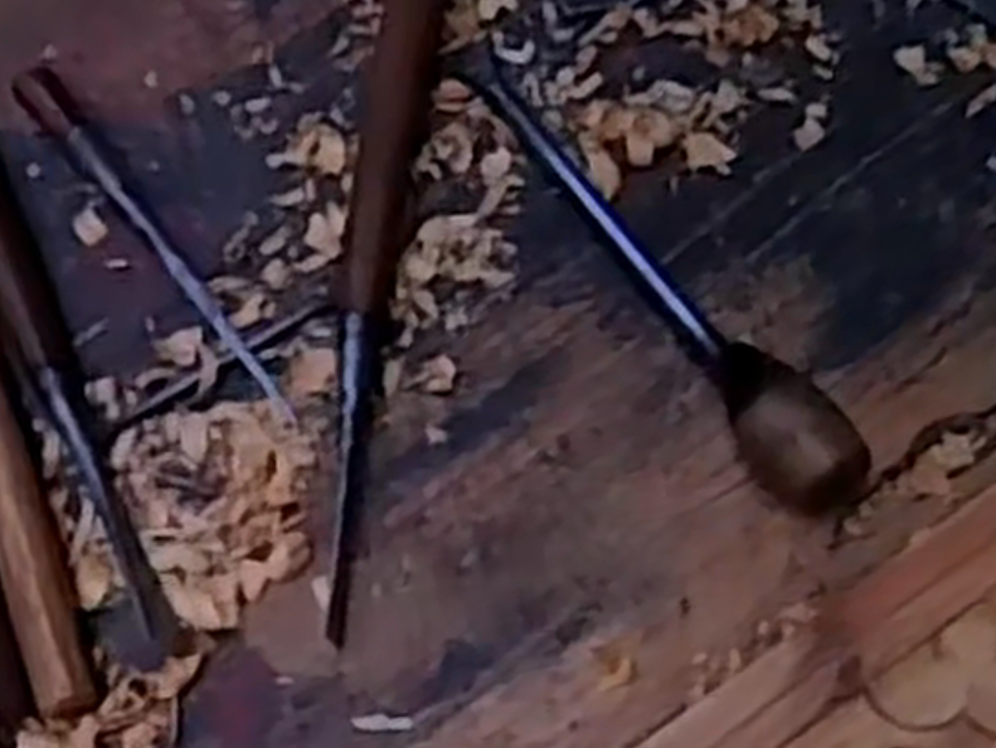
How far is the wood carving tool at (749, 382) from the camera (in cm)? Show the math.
Opposite edges: (450, 66), (869, 485)
True size across the view ~ 17.1 cm
Apparent size = sqrt((869 - 450)**2 + (485 - 66)**2) = 593 px
Focal length ~ 1470 px
Depth = focal length * true size / apparent size = 1470 * 17.1 / 593 = 42.4 cm
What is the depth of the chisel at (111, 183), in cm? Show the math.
Opposite edges: (21, 73), (292, 414)
True size across the view ~ 12.9 cm
Apparent size = sqrt((292 - 21)**2 + (414 - 73)**2) = 436 px
Depth = focal length * true size / apparent size = 1470 * 12.9 / 436 = 43.5 cm
